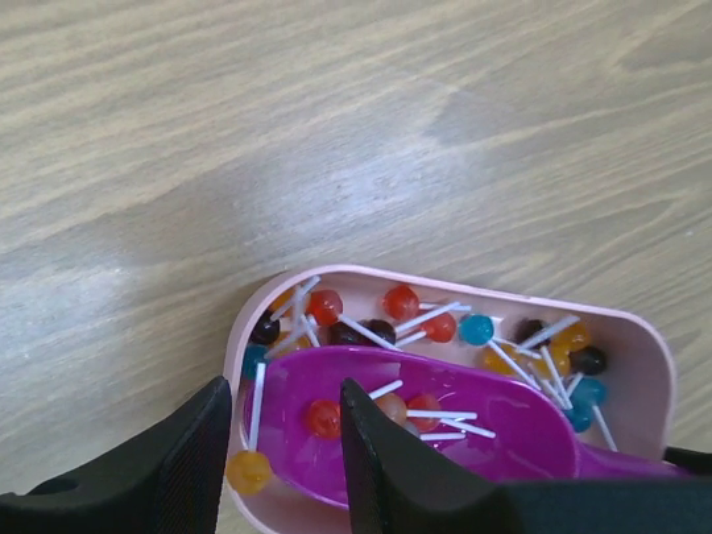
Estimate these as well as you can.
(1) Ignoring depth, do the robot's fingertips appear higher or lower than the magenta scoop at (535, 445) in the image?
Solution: higher
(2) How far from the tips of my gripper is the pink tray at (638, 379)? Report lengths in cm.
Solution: 17.7
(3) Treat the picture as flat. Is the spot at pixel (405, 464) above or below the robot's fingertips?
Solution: below
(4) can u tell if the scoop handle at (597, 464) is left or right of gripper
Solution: right
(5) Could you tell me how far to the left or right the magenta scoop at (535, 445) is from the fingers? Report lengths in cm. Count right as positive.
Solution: 9.1
